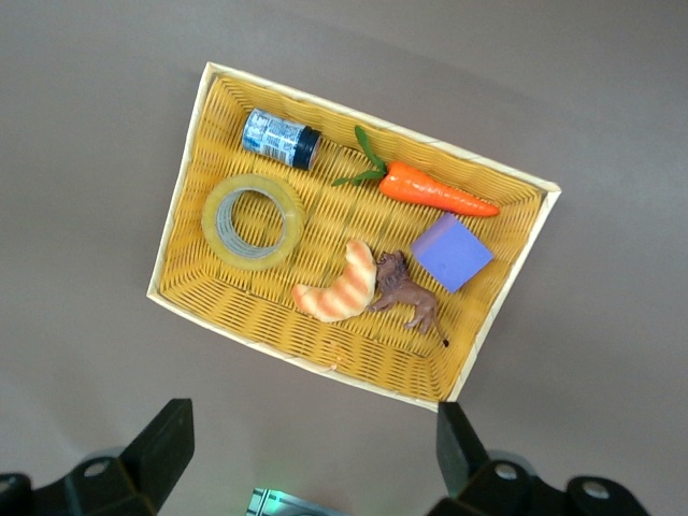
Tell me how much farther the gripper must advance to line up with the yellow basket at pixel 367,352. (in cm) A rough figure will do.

35 centimeters

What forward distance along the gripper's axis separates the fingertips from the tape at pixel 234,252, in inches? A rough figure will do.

13 inches

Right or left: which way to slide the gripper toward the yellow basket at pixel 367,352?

Right

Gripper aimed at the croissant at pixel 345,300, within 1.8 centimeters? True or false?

False

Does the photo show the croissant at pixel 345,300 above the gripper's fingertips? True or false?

True

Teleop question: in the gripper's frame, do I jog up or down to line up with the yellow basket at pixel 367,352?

Down

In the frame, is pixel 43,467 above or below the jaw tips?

Below

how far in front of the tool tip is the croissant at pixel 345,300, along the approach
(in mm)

331 millimeters

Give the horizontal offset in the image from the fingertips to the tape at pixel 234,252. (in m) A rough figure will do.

0.12 meters to the left

